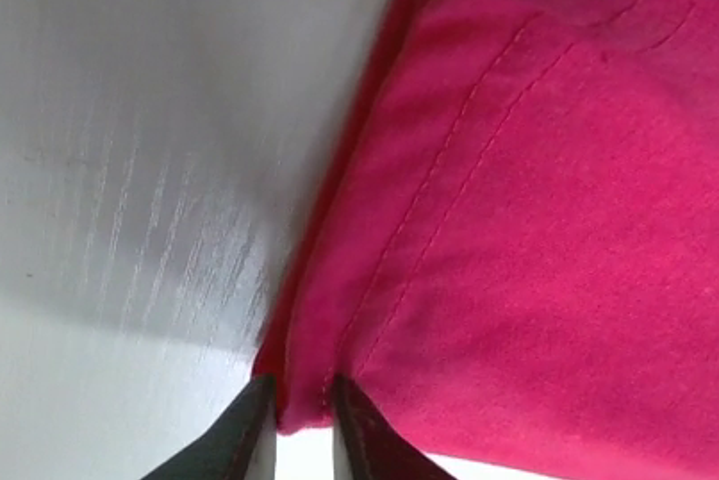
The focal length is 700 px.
- How far is the cloth at pixel (x=587, y=252) from my fingertips? In centimeters, please. Leave out the unit.
= 6.3
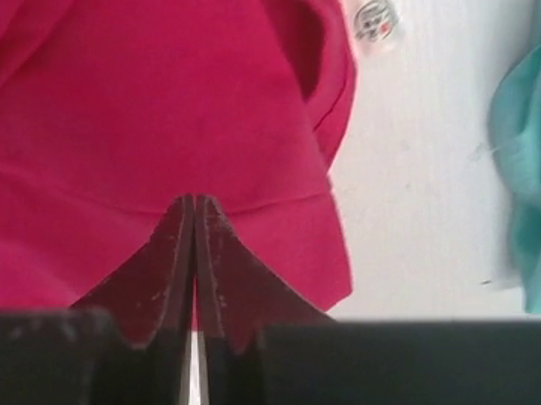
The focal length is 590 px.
- How far is the cloth at pixel (x=18, y=18) from my fingertips? In centimeters, please. Leave out the unit.
= 8.6
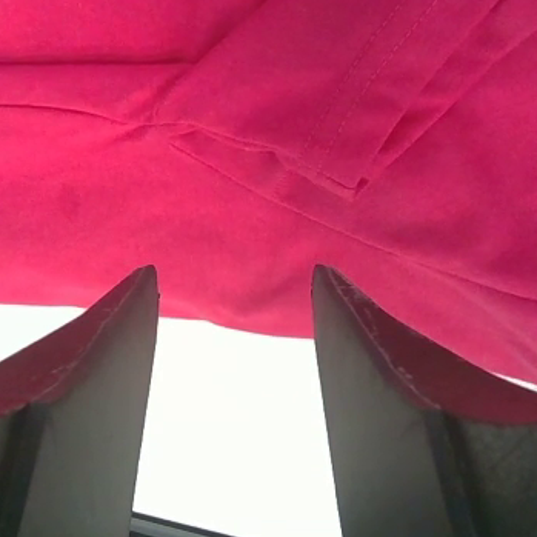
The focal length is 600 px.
- How far is the magenta cloth at pixel (x=54, y=62) from my fingertips? In centimeters, please. Leave out the unit.
= 12.5
